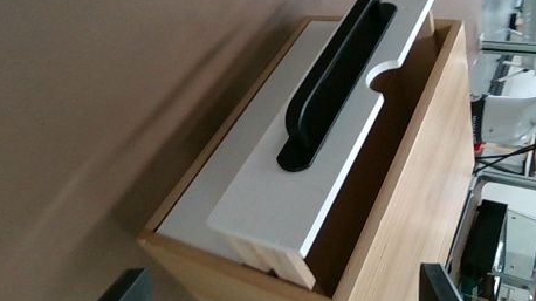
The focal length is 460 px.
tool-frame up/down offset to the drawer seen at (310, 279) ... 75 mm down
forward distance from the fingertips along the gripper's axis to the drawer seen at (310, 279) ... 148 mm
